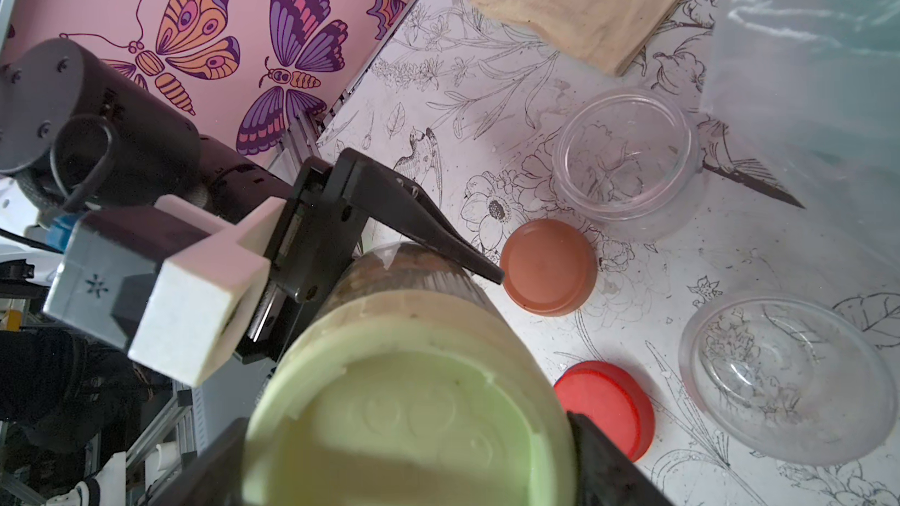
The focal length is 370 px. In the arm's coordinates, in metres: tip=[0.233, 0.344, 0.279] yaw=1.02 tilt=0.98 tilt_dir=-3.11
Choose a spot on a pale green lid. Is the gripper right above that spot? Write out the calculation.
Pale green lid: at (403, 448)
Going straight down, the gripper lands at: (410, 440)
Error right in the picture ≈ 0.007 m
Error up in the picture ≈ 0.001 m
Picture right, in the arm's axes = (cos(yaw), sin(yaw)) = (cos(1.02), sin(1.02)) = (0.523, 0.852)
Picture up, in the arm's axes = (-sin(yaw), cos(yaw)) = (-0.852, 0.523)
Move = error right * picture right + error up * picture up = 0.007 * (0.523, 0.852) + 0.001 * (-0.852, 0.523) = (0.003, 0.006) m
Goal = tip + move = (0.233, 0.344) + (0.003, 0.006) = (0.236, 0.350) m
Length of the move = sqrt(0.003^2 + 0.006^2) = 0.007 m
Lined up (within 0.02 m)? 0.007 < 0.02, so yes
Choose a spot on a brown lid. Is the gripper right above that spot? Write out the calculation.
Brown lid: at (548, 266)
Going straight down, the gripper lands at: (410, 440)
Error right in the picture ≈ -0.042 m, after correcting for the viewing angle (in raw pixels, the point is right of the landing spot)
Error up in the picture ≈ 0.089 m
Picture right, in the arm's axes = (cos(yaw), sin(yaw)) = (cos(1.02), sin(1.02)) = (0.523, 0.852)
Picture up, in the arm's axes = (-sin(yaw), cos(yaw)) = (-0.852, 0.523)
Move = error right * picture right + error up * picture up = -0.042 * (0.523, 0.852) + 0.089 * (-0.852, 0.523) = (-0.098, 0.011) m
Goal = tip + move = (0.233, 0.344) + (-0.098, 0.011) = (0.135, 0.355) m
Length of the move = sqrt((-0.098)^2 + 0.011^2) = 0.099 m
Lined up (within 0.02 m)? 0.099 >= 0.02, so no
